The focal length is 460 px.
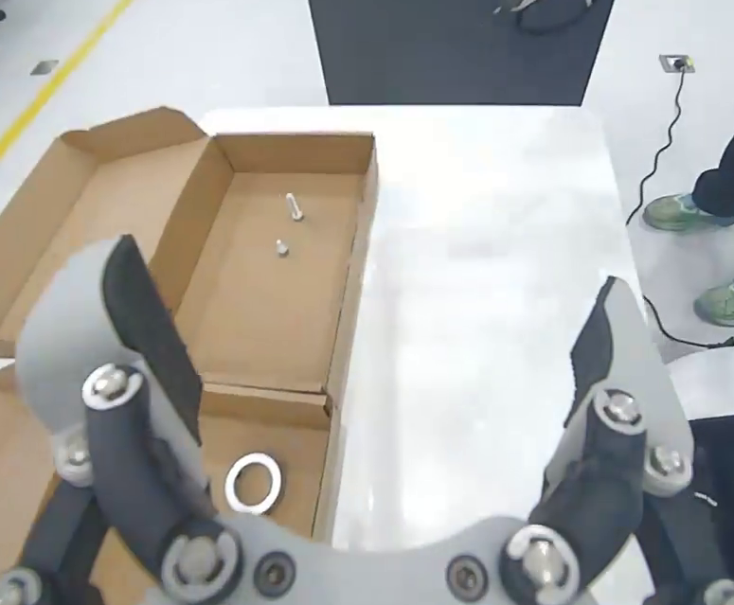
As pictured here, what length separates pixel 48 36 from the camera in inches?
90.28

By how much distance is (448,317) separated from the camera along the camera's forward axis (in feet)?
1.562

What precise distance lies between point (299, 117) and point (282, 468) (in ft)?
1.613

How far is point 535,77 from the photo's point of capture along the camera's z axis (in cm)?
113.0

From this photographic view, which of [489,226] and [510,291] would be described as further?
[489,226]

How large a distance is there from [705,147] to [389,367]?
1676mm

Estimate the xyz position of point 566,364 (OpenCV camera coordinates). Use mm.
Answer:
(192, 60, 439)

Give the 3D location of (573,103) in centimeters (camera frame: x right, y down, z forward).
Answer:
(56.3, -53.9, 117.6)

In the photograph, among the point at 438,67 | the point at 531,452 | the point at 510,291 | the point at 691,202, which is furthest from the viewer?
the point at 691,202

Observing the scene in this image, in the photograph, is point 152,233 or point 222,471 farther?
point 152,233

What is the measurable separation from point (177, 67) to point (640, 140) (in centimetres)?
200.2

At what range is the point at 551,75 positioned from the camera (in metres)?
1.113

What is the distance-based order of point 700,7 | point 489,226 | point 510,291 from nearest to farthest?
point 510,291 → point 489,226 → point 700,7

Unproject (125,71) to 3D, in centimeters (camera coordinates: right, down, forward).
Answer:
(-115.4, -109.5, 203.5)

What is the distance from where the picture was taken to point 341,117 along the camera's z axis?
2.143 feet

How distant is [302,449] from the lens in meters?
0.425

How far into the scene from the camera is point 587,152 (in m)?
0.574

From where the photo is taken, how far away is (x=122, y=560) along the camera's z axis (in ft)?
1.308

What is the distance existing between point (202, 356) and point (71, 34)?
9.040 ft

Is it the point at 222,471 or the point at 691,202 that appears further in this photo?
the point at 691,202

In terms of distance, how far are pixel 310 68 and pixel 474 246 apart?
5.699 ft

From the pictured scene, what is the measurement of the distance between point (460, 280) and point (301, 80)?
1707mm

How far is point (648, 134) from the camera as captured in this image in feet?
5.126
